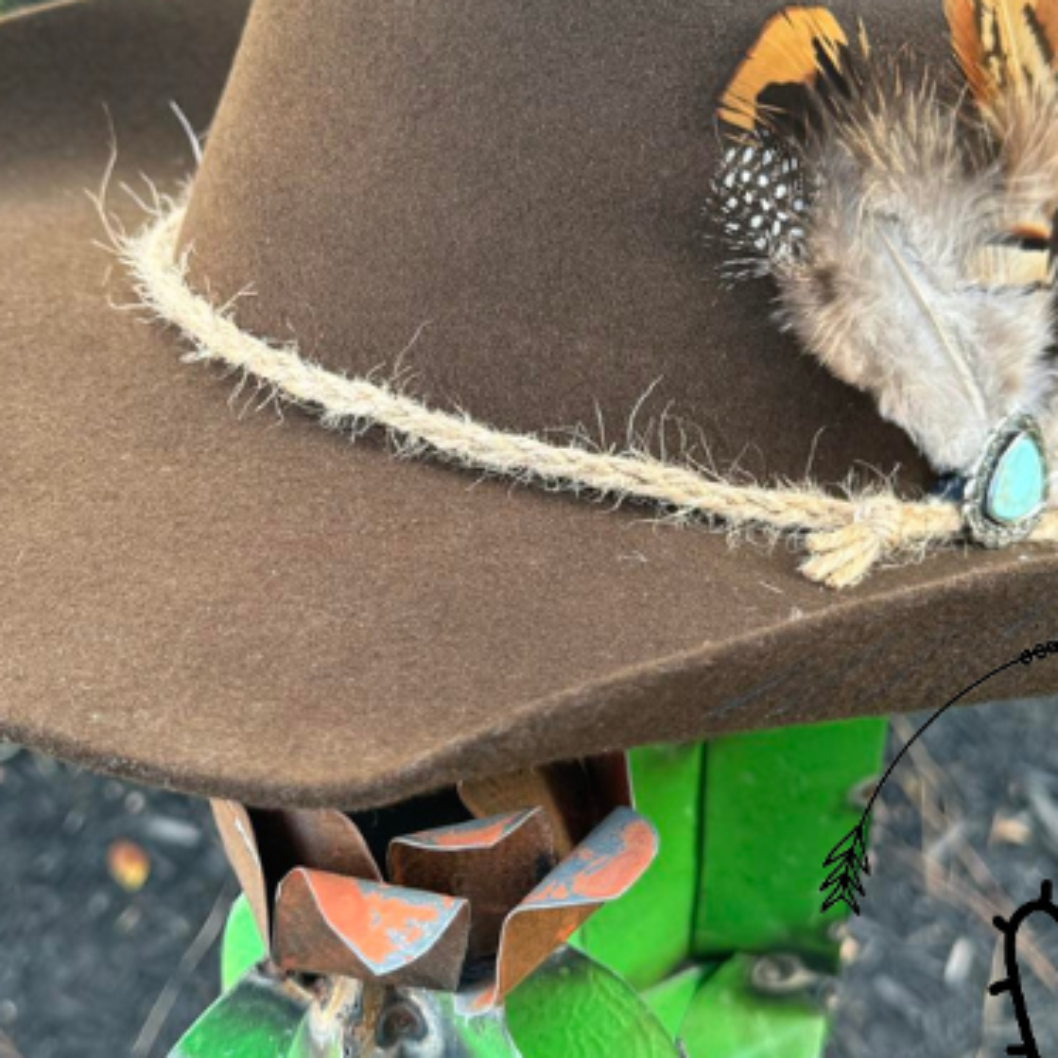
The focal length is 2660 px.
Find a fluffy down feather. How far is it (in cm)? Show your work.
Position in the image: (926, 268)
Opposite edges: (917, 100), (937, 469)
Span in the image = √((937 - 917)² + (469 - 100)²) = 370 px
Physical span ≈ 6.0 cm
Distance = focal length · physical span / span in the image = 2660 · 6.0 / 370 = 43.1 cm
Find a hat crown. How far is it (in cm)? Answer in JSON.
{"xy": [608, 43], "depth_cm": 41.5}
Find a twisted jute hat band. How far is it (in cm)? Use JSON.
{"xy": [616, 475], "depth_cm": 42.9}
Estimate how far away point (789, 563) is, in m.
0.426
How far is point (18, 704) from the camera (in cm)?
38.8
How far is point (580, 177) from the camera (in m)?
0.423
